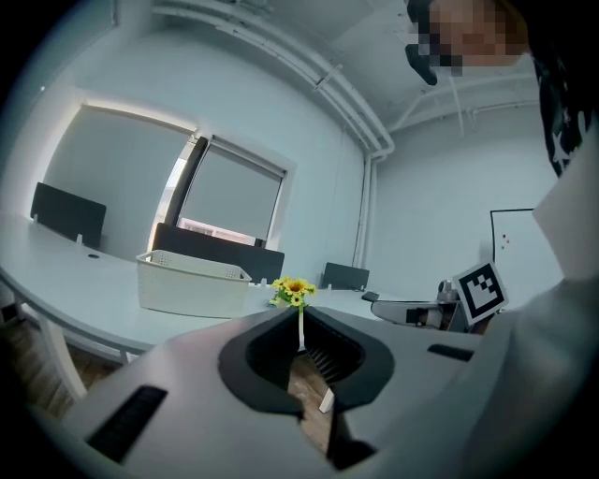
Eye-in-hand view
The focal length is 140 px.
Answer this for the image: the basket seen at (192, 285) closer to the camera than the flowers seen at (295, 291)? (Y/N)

Y

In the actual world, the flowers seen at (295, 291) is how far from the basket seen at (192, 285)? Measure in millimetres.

336 mm

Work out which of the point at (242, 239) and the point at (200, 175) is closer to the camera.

The point at (200, 175)

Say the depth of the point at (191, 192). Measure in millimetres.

846 mm

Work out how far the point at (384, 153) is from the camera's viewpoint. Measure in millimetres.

1685 mm

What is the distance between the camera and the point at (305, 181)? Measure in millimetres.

1201 mm

